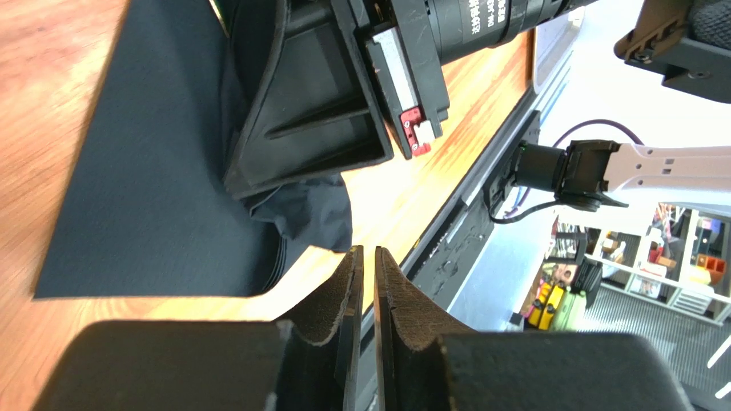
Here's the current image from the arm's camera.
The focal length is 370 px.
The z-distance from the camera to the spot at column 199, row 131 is 16.6 cm.
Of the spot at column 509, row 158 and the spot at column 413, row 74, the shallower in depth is the spot at column 413, row 74.
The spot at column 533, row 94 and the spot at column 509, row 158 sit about 12.0 cm from each other.
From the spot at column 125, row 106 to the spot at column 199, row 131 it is 3.1 cm.
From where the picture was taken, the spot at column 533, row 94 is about 54.8 cm away.
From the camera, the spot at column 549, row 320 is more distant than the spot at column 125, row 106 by 366.2 cm.
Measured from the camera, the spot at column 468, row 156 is 42.4 cm away.
